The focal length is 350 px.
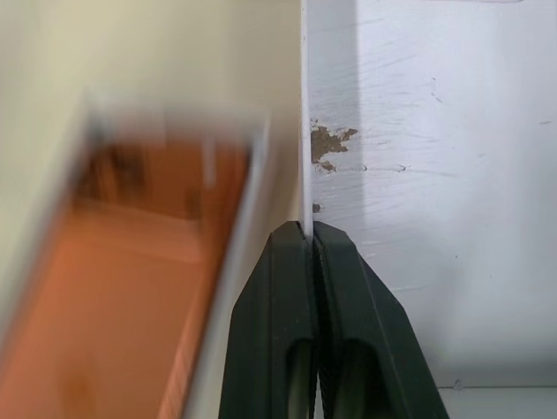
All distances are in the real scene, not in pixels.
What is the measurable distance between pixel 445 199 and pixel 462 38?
0.209ft

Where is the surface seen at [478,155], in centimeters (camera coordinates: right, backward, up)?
(7.0, -12.1, 1.9)

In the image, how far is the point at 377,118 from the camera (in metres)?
0.125

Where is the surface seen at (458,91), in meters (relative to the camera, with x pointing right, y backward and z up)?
(0.065, -0.126, 0.043)

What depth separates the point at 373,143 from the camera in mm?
123

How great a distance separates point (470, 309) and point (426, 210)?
0.110 ft

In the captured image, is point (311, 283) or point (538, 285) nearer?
point (311, 283)

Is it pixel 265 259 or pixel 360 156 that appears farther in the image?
pixel 360 156

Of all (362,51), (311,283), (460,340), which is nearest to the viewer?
(311,283)

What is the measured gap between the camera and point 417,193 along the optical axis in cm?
11.9

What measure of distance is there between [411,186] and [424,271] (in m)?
0.029

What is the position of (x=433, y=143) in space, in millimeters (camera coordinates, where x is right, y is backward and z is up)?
(55, -123, 23)

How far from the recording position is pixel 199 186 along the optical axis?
0.136 m

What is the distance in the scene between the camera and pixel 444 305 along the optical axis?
109mm

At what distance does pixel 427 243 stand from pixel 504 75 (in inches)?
2.72

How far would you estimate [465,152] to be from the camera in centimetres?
12.2

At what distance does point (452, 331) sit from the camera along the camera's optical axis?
0.346 feet

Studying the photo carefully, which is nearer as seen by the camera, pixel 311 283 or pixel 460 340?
pixel 311 283

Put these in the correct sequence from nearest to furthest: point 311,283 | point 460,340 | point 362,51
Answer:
point 311,283 → point 460,340 → point 362,51

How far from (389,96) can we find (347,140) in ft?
0.080

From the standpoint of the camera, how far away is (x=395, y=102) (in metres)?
0.127

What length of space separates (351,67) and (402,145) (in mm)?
36

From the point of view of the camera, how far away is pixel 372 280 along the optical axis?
69 millimetres
